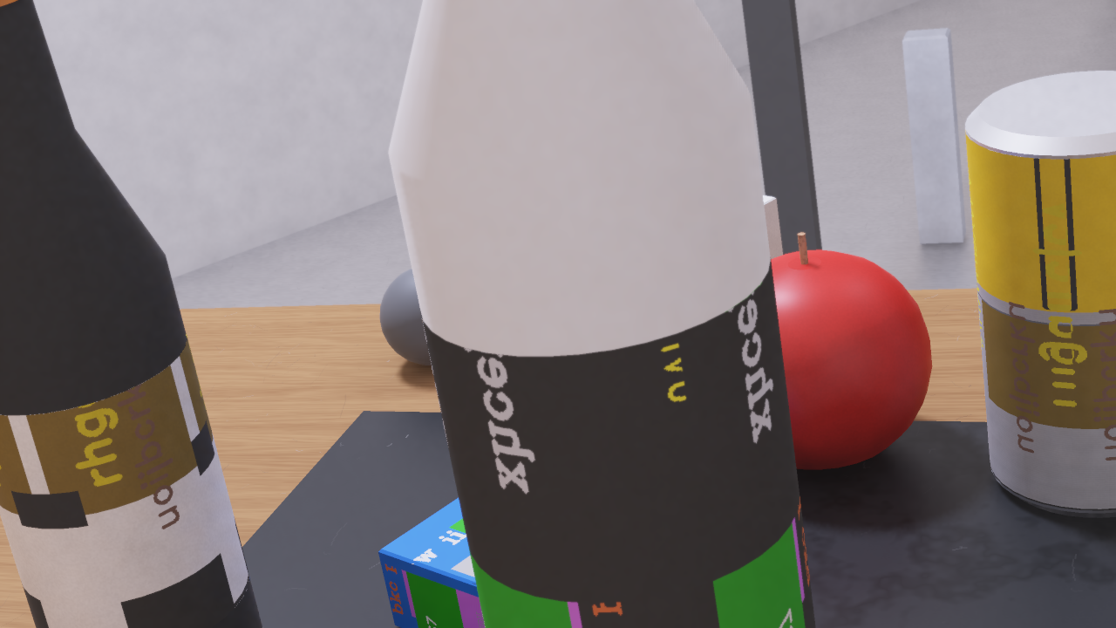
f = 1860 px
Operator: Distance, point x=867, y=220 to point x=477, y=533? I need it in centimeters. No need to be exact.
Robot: 277 cm
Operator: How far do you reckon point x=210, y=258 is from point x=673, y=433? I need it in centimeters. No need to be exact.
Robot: 312 cm
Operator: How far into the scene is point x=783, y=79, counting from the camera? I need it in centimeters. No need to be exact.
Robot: 233 cm
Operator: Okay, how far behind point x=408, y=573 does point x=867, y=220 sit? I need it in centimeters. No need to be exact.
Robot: 256 cm
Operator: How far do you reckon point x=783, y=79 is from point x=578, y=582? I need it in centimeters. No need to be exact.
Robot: 199 cm
